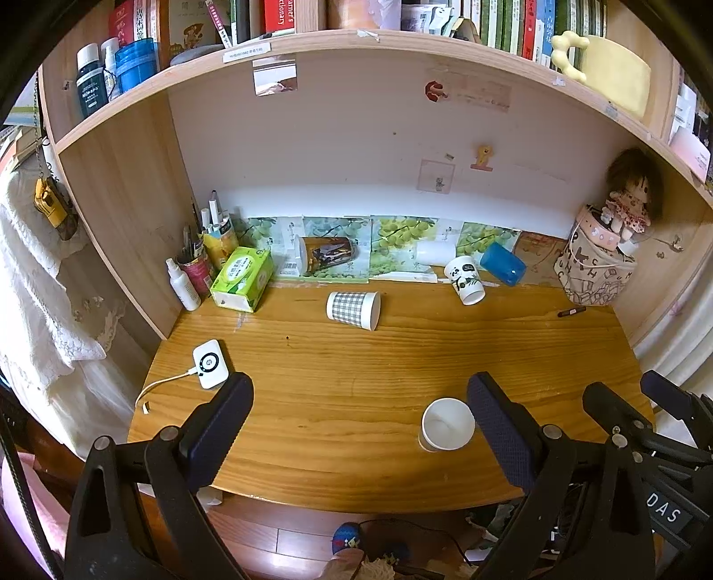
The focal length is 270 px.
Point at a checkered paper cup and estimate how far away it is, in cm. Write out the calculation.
Location: (352, 309)
Edge pixels: (351, 325), (354, 292)
Apparent size = √((354 - 351)² + (325 - 292)²) = 33 px
True size ≈ 5.8 cm
Depth = focal length · true size / apparent size = 270 · 5.8 / 33 = 47.5 cm
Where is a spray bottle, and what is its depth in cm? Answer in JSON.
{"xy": [183, 286], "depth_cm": 48.5}
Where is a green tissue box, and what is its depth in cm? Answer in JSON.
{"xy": [242, 279], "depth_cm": 50.6}
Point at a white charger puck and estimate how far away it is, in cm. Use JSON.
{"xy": [210, 364], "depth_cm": 43.2}
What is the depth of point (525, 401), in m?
0.40
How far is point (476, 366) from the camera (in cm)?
45.0
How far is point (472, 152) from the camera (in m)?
0.45
